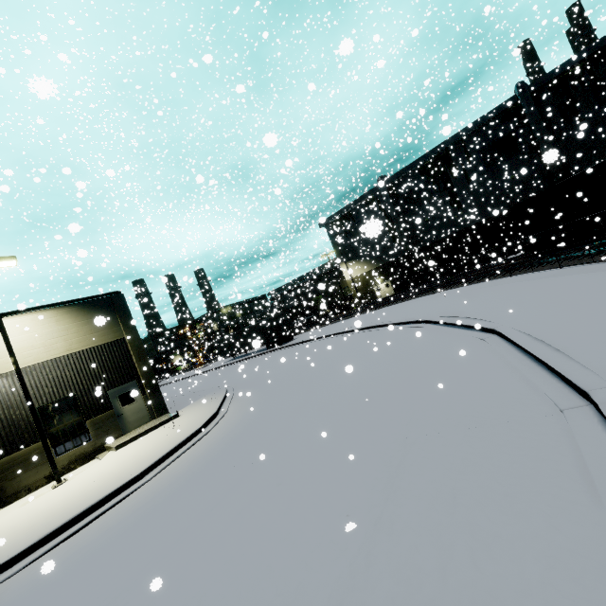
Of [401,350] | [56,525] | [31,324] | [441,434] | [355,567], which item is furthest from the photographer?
[31,324]

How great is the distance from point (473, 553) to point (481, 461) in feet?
5.15

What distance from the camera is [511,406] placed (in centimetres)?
556

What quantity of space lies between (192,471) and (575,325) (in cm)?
1075

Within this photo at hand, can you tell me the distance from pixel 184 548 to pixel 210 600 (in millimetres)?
1609

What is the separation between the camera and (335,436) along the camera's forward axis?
23.8ft

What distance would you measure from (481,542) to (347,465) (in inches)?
110

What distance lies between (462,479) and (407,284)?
43.3 meters

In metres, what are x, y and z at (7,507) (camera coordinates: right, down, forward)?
(-12.20, 8.41, 12.49)

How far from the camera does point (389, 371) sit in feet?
34.4

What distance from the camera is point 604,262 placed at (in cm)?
1337

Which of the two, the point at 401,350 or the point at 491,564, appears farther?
the point at 401,350

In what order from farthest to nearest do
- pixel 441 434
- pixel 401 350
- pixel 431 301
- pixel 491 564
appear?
1. pixel 431 301
2. pixel 401 350
3. pixel 441 434
4. pixel 491 564

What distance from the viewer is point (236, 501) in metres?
6.09

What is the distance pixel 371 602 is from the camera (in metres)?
3.10

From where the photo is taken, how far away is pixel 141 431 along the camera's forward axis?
49.8ft

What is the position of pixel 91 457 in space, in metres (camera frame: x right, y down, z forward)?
(-10.39, 7.60, 14.88)

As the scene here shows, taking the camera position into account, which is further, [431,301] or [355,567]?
[431,301]

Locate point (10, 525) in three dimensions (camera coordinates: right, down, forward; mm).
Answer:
(-8963, 6813, 9297)

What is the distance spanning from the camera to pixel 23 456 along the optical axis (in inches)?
525

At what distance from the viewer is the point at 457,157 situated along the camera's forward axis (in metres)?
37.2

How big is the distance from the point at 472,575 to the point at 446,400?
4.15 m

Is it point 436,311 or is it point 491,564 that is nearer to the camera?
point 491,564
